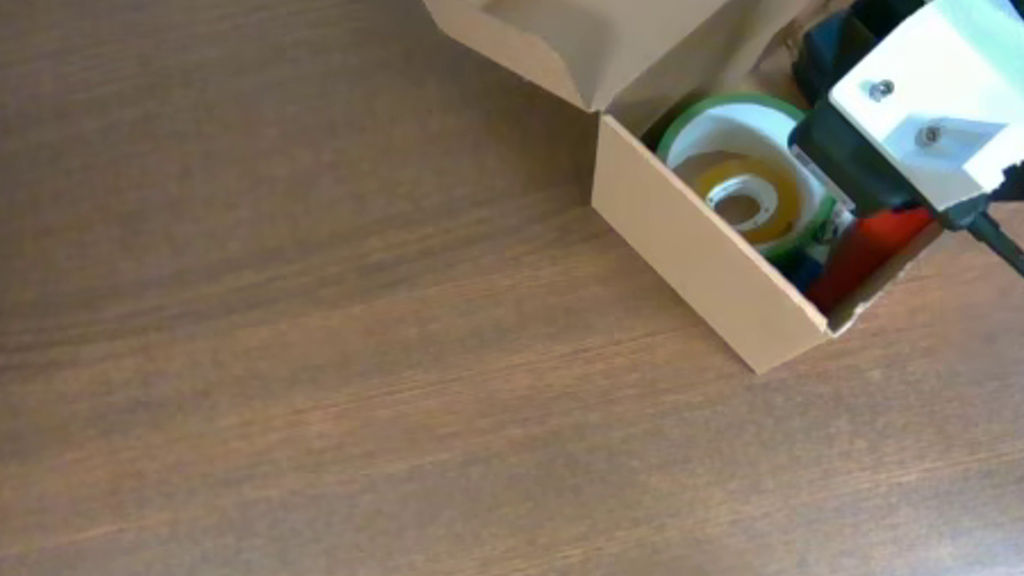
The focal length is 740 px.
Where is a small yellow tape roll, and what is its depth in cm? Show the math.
Pixel: (745, 178)
Opposite edges: (721, 162), (794, 227)
Size in pixels = √((794 - 721)² + (227 - 162)²) = 98 px
Real size ≈ 5.4 cm
Depth = focal length · real size / size in pixels = 740 · 5.4 / 98 = 40.8 cm
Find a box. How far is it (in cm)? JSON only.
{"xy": [633, 35], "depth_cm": 33.0}
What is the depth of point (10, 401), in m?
0.42
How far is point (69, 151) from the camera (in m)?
0.45
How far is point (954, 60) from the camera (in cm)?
22.8
